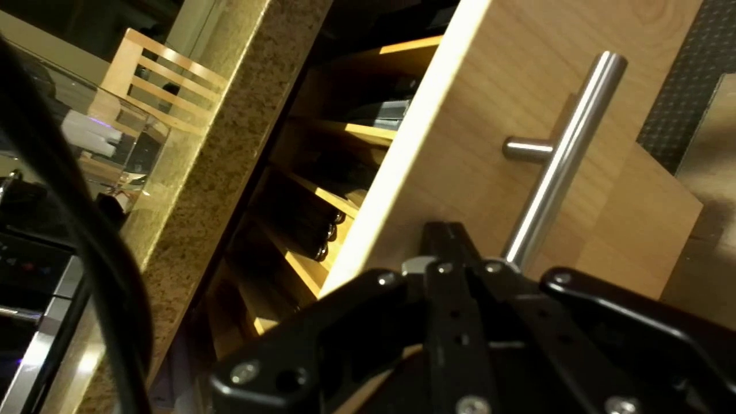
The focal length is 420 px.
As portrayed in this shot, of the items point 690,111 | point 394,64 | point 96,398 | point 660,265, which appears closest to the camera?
point 96,398

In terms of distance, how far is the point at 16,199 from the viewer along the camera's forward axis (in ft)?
2.375

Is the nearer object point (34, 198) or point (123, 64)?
point (34, 198)

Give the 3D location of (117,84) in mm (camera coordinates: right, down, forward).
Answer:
(-781, -380, 1300)

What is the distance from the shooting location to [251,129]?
31.6cm

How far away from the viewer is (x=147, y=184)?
63.2 cm

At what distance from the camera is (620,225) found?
0.626 meters

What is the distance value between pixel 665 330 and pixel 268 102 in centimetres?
28.5

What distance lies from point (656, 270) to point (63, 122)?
0.959 metres

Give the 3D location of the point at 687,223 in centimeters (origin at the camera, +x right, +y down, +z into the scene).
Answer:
(54.0, 2.7, 72.0)

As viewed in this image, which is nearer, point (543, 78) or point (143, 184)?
point (543, 78)

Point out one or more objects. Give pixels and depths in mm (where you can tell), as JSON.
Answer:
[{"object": "drawer", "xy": [463, 167], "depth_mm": 180}, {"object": "handle", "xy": [566, 156]}]

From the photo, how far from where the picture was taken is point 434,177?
0.175m

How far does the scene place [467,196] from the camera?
0.183 m

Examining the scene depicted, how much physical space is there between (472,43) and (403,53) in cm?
18.0

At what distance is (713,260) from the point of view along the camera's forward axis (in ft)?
2.544

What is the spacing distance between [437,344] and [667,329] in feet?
0.184

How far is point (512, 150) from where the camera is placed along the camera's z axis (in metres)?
0.184
